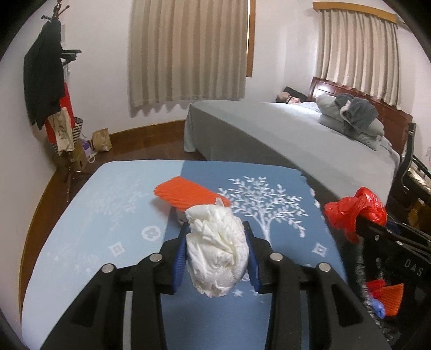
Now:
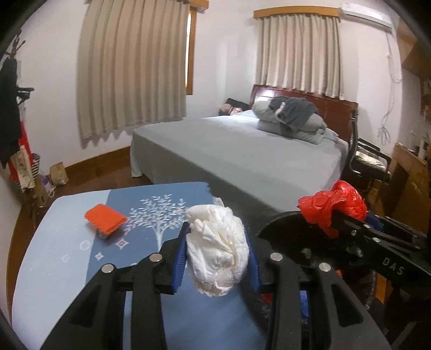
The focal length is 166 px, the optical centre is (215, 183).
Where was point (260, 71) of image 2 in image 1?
[321, 64]
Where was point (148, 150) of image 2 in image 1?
[208, 126]
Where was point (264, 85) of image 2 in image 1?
[324, 79]
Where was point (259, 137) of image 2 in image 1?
[323, 132]
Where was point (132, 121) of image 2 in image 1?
[188, 94]
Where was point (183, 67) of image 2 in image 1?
[243, 48]
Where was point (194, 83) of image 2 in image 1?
[253, 65]
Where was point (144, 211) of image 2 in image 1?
[237, 194]
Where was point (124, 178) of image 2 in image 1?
[175, 152]
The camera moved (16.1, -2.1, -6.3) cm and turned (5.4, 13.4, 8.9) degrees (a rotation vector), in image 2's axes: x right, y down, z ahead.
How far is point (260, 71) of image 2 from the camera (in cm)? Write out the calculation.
In image 1: (321, 64)
Lens distortion: too large to triangulate
Estimated depth ≈ 223.4 cm
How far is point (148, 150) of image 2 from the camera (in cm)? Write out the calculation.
In image 1: (208, 126)
Lens distortion: too large to triangulate
Estimated depth ≈ 131.9 cm
